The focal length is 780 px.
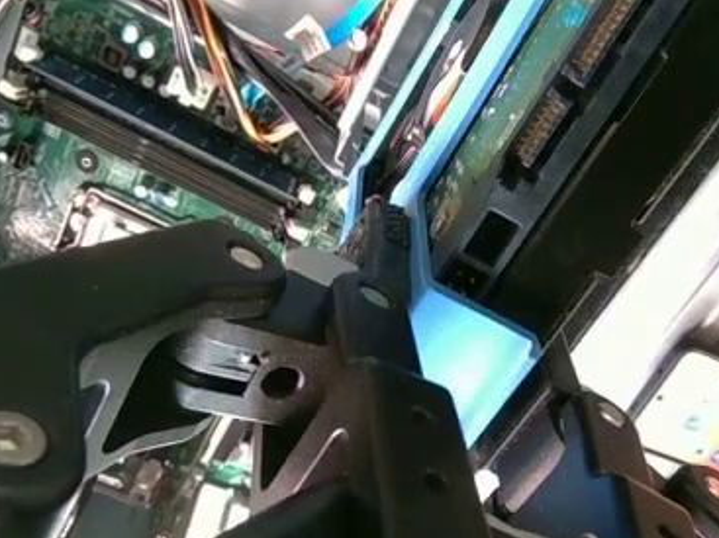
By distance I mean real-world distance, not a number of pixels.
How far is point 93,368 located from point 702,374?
0.439 m

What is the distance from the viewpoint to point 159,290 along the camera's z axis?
0.312 ft

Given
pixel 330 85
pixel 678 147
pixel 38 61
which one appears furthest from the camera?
pixel 38 61

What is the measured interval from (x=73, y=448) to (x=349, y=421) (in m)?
0.032

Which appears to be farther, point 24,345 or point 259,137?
point 259,137

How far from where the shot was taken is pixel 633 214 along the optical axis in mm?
130

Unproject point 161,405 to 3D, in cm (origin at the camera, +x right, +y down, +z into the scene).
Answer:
(-2.6, 1.8, 10.1)

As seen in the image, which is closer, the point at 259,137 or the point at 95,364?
the point at 95,364

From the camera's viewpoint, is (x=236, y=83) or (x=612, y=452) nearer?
(x=612, y=452)

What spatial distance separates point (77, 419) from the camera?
7.3 centimetres

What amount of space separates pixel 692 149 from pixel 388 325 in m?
0.059

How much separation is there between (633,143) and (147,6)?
1.016ft

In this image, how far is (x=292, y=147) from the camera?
1.307 ft

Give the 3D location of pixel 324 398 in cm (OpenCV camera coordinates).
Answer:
(-0.5, 1.9, 11.0)

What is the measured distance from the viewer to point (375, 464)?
0.257 ft

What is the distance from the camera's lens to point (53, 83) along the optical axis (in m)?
0.367

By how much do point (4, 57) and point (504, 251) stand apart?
34.2 centimetres

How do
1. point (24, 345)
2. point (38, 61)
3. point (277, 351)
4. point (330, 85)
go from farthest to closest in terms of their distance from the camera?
point (38, 61)
point (330, 85)
point (277, 351)
point (24, 345)

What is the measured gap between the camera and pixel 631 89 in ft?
0.405

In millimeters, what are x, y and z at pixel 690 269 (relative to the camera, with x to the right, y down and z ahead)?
(190, 0, 437)

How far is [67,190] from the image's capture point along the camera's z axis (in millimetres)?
414

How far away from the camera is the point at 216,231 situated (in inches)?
4.38
